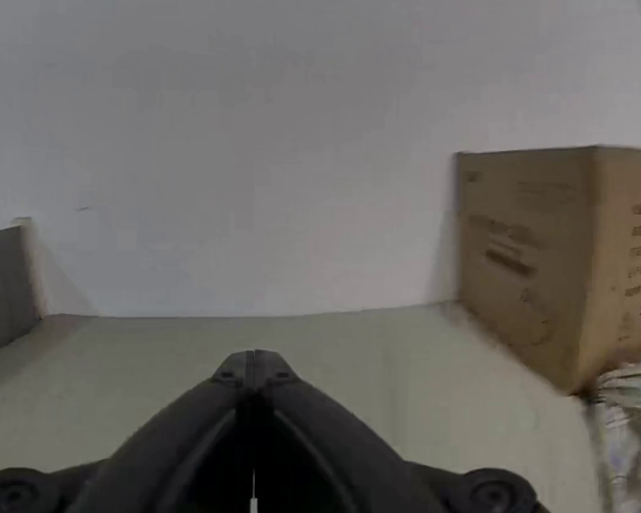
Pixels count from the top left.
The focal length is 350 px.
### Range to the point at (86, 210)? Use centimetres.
97.7

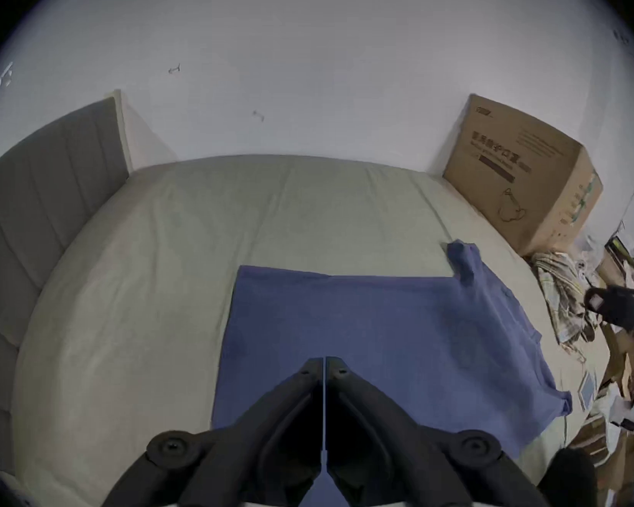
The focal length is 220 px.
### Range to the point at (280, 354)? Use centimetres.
26.5

